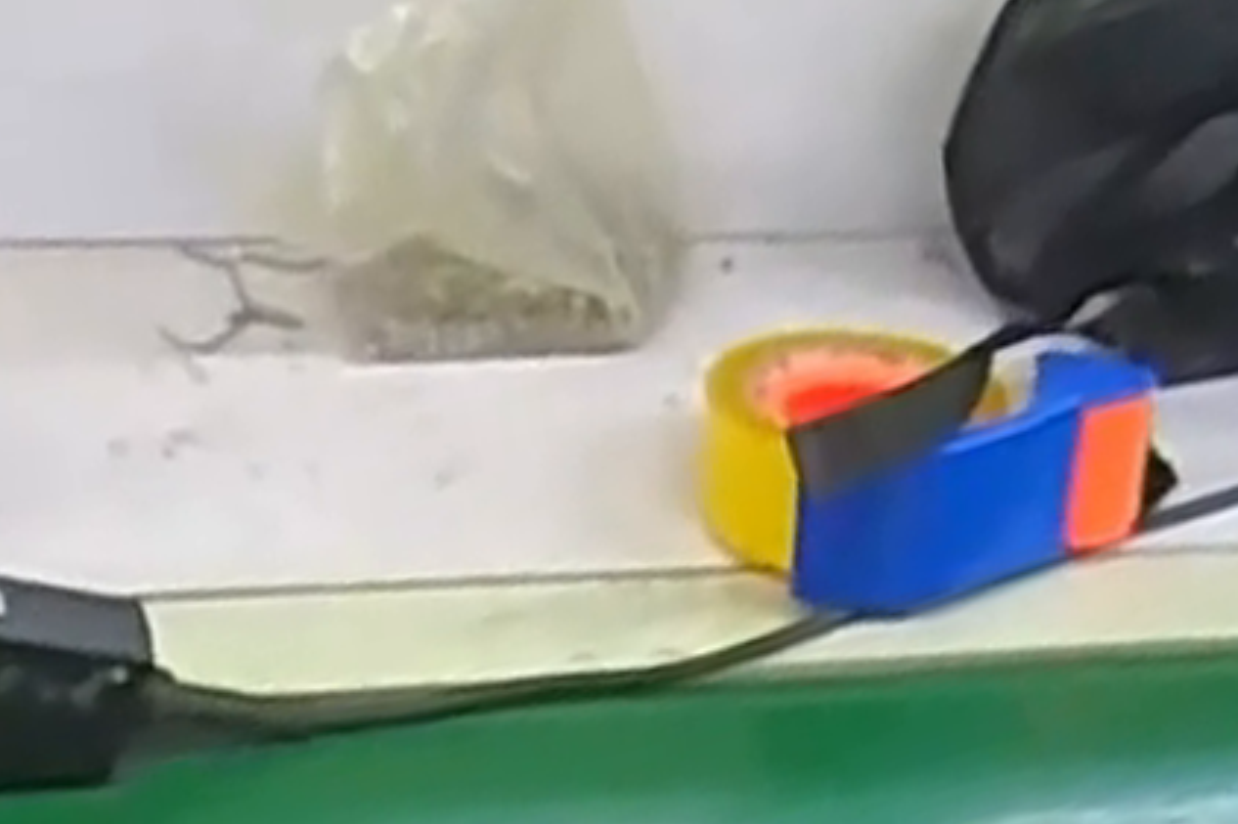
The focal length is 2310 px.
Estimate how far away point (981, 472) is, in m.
0.78
